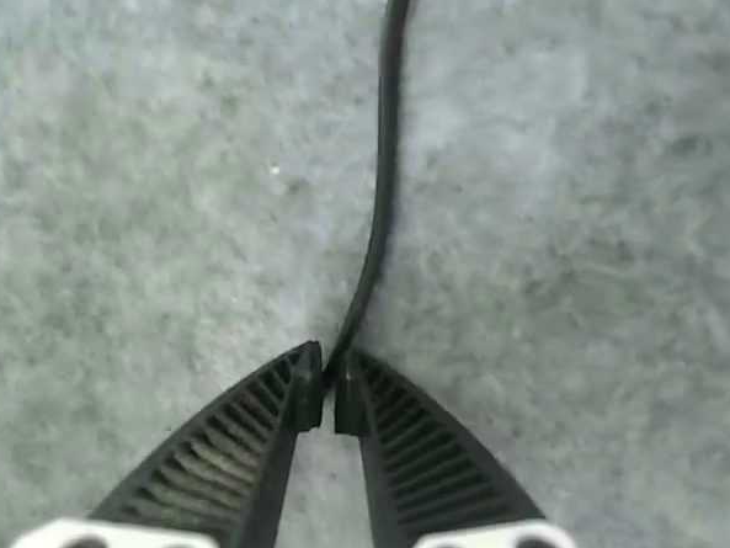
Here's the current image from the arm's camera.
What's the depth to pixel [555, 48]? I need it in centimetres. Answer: I'd say 13 cm.
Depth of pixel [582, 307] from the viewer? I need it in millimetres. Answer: Around 133 mm.
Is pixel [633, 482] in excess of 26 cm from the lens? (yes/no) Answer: no
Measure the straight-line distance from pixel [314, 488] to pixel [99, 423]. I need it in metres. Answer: Straight line: 0.06 m.
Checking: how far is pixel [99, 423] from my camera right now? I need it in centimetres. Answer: Roughly 16 cm.
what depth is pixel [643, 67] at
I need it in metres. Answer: Depth: 0.12 m.
